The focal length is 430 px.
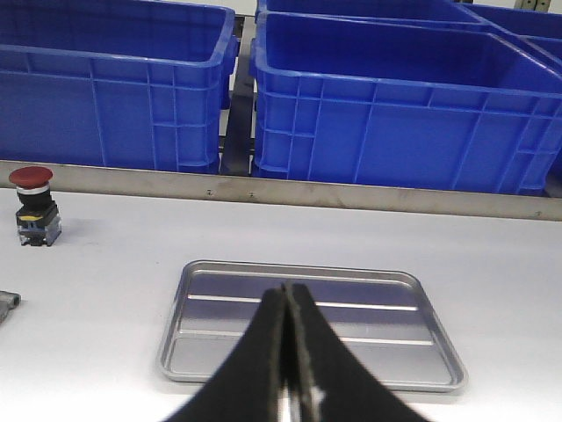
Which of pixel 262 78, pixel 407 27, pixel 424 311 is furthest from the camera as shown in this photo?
pixel 407 27

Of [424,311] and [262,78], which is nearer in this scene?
[424,311]

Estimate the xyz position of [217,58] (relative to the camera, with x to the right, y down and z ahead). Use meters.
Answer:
(-0.072, -0.169, 0.515)

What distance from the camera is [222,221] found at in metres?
0.533

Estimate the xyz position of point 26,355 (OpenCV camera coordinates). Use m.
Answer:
(-0.189, 0.116, 0.328)

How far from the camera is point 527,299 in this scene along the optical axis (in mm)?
444

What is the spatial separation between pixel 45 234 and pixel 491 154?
53.6cm

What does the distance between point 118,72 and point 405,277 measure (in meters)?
0.390

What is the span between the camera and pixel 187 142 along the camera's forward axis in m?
0.552

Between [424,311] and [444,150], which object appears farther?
[444,150]

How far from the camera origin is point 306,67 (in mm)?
806

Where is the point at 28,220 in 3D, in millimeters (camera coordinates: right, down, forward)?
(-249, 19, 434)

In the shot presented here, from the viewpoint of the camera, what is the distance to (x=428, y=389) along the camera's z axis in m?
0.329

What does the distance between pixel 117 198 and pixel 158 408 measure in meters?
0.327

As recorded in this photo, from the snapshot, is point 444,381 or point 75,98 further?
point 75,98

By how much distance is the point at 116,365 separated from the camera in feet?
1.073

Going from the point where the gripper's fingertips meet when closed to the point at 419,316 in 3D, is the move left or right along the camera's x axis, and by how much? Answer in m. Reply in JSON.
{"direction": "right", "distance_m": 0.128}

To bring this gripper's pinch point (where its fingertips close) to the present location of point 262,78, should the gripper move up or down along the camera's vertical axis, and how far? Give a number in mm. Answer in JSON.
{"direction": "up", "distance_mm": 177}

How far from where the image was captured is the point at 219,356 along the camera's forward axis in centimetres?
34.0

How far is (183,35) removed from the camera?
0.768 metres

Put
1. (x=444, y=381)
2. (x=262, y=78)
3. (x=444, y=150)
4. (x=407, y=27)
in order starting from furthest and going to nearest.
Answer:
(x=407, y=27) → (x=444, y=150) → (x=262, y=78) → (x=444, y=381)

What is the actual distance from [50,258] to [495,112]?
52.5 centimetres

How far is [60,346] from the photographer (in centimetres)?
33.9

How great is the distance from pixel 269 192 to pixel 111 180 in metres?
0.207

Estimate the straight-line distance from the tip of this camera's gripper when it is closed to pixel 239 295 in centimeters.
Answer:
29.9

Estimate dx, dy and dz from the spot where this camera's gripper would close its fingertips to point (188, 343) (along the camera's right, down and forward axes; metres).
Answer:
(-0.076, 0.083, 0.234)
